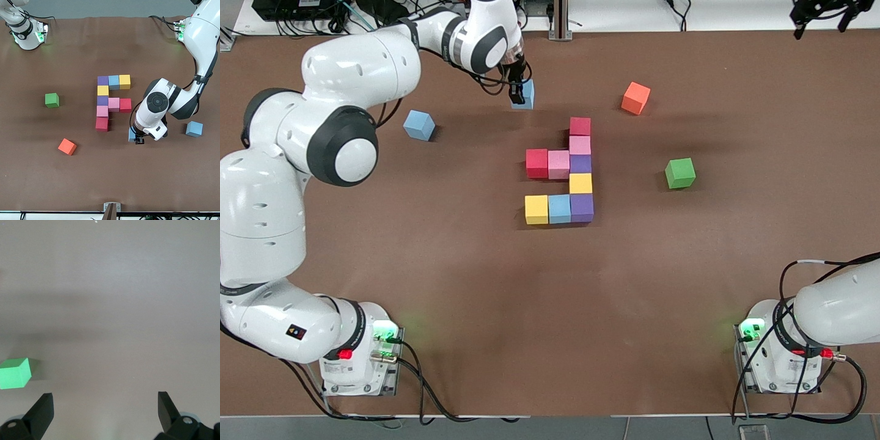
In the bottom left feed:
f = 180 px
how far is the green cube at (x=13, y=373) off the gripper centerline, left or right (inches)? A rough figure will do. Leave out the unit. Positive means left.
10
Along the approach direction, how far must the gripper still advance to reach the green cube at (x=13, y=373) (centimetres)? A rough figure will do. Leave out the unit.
29
